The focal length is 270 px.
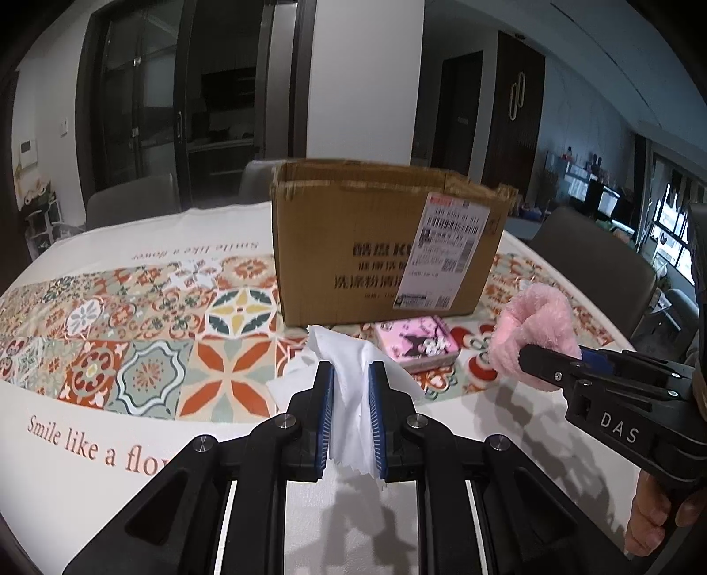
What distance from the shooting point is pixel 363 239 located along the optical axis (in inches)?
9.11

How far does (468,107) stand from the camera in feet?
7.188

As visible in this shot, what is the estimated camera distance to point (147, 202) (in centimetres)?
58.8

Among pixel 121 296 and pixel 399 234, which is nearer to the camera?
pixel 399 234

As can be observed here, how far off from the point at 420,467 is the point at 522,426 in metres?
0.203

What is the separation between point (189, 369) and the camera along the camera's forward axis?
0.224 metres

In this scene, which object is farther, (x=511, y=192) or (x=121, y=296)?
(x=511, y=192)

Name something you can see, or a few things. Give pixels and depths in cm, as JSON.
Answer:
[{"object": "pink printed tissue pack", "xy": [417, 345], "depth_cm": 23.6}, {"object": "white cloth", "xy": [349, 350], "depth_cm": 14.0}, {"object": "pink towel", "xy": [534, 325], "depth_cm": 13.7}, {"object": "open-topped cardboard box", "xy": [379, 248], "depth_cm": 23.9}]

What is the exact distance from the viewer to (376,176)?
0.332 meters

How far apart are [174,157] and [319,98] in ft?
2.938

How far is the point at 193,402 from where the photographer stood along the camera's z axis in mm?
197

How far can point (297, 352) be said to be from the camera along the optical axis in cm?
25.8

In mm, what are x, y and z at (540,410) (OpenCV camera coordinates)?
(189, 109, 205)

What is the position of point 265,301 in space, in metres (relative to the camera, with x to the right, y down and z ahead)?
(-0.102, 0.001, 0.319)

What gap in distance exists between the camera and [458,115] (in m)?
2.427

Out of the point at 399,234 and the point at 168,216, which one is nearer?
the point at 399,234

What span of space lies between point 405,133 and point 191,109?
300.5cm

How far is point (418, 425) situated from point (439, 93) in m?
3.871
